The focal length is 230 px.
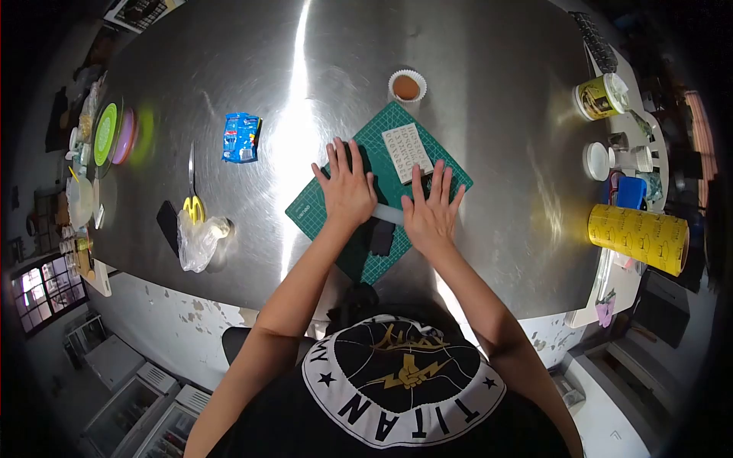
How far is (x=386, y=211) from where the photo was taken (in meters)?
0.423

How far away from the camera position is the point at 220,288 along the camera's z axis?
476 millimetres

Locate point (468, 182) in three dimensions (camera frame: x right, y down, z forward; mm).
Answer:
(195, -100, 411)

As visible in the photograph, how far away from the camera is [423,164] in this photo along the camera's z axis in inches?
15.39

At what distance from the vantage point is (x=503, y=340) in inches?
11.05

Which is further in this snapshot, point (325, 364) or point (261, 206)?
point (261, 206)

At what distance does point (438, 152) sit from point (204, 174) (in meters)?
0.508

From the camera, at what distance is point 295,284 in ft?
1.030

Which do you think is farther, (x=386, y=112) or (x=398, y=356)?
(x=386, y=112)

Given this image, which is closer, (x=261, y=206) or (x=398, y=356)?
(x=398, y=356)

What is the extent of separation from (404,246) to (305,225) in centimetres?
19.4

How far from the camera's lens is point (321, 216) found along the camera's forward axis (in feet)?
1.441

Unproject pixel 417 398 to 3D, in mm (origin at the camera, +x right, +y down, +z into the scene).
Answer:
(47, 152, 174)

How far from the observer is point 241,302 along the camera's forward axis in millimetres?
482

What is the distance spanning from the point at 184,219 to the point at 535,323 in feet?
6.581

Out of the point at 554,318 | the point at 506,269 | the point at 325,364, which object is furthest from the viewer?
the point at 554,318

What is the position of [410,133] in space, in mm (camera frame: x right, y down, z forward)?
(79, -185, 394)

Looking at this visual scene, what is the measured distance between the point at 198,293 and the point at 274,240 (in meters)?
0.277

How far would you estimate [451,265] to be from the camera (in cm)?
35.6

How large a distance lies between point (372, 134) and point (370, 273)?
263mm

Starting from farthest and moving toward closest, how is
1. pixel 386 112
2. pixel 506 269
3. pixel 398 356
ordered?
pixel 506 269 > pixel 386 112 > pixel 398 356

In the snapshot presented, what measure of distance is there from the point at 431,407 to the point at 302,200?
1.288 ft

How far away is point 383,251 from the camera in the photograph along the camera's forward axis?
44.2cm
